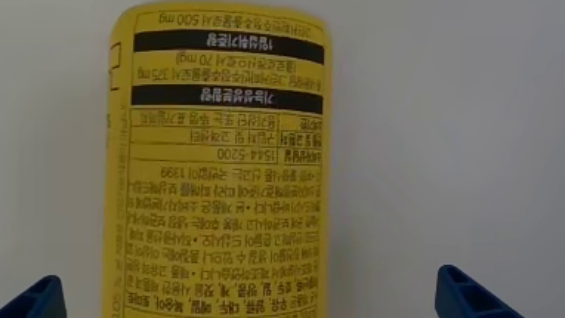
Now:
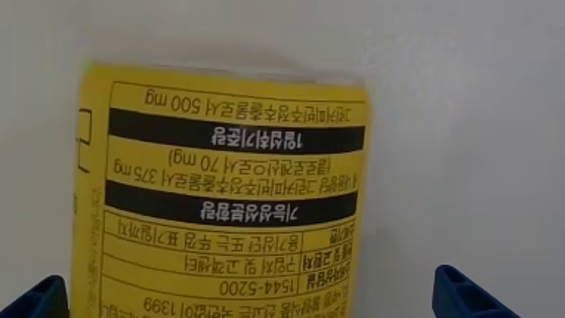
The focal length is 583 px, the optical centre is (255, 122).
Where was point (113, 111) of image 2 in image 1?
[136, 35]
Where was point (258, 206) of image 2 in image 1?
[242, 90]
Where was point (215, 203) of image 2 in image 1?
[211, 88]
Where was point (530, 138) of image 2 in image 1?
[475, 87]
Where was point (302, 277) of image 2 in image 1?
[280, 150]
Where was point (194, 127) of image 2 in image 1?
[194, 35]
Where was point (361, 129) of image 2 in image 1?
[320, 48]
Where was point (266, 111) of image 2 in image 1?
[245, 22]
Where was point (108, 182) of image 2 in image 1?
[133, 87]
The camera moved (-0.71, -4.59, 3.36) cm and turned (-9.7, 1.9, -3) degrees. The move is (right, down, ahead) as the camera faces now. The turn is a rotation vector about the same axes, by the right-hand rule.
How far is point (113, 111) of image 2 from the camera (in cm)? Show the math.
Match in image 1: (136, 35)
Lens distortion: small
Corrected for the turn = (136, 35) rotated by (9.7, -1.9, 3) degrees = (118, -78)
Disparity in y = -78 - 111 = -189 px
Pixels from centre = -78 - 122 = -200 px
Depth = (focal length * move down - pixels from centre * move ahead) / disparity = (583 * (-4.59) - (-200) * 3.36) / (-189) = (-2675.97 - (-672)) / (-189) = -2003.97 / (-189) = 10.6 cm
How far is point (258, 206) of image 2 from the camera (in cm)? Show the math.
Match in image 1: (242, 90)
Lens distortion: small
Corrected for the turn = (242, 90) rotated by (9.7, -1.9, 3) degrees = (226, -12)
Disparity in y = -12 - 206 = -218 px
Pixels from centre = -12 - 122 = -134 px
Depth = (focal length * move down - pixels from centre * move ahead) / disparity = (583 * (-4.59) - (-134) * 3.36) / (-218) = (-2675.97 - (-450.24)) / (-218) = -2225.73 / (-218) = 10.2 cm
